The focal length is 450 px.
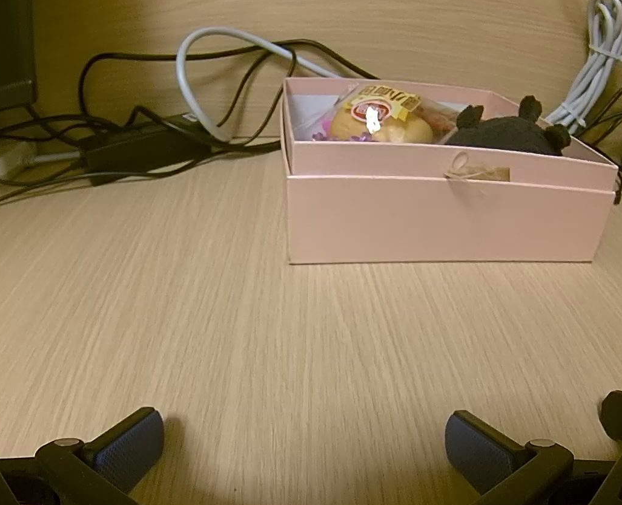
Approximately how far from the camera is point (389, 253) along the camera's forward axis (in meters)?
0.31

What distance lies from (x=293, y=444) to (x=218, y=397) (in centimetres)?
4.8

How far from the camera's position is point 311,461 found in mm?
191

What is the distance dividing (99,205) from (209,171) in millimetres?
112

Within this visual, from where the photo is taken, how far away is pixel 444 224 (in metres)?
0.30

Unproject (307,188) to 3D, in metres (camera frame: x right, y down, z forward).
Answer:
(-0.002, -0.040, 0.284)

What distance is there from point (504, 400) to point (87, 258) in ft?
0.99

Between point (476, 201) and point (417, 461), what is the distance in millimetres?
180

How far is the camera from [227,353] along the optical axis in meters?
0.24

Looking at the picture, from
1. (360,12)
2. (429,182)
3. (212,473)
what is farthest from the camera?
(360,12)

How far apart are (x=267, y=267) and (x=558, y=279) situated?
0.22 meters

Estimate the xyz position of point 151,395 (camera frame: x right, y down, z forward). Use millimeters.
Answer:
(-84, 74, 219)

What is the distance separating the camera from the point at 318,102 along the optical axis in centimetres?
42.3

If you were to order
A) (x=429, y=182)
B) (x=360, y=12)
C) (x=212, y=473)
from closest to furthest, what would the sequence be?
(x=212, y=473)
(x=429, y=182)
(x=360, y=12)

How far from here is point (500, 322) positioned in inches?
10.46

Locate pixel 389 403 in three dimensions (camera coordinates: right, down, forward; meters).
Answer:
(0.040, 0.076, 0.218)

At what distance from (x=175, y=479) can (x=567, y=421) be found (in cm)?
20.3

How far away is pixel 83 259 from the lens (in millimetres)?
317

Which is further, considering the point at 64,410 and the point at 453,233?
the point at 453,233

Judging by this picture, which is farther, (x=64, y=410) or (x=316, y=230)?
(x=316, y=230)

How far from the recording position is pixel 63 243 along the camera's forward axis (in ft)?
1.10

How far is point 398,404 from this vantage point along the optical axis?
21.7 cm

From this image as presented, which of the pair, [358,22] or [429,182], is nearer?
[429,182]
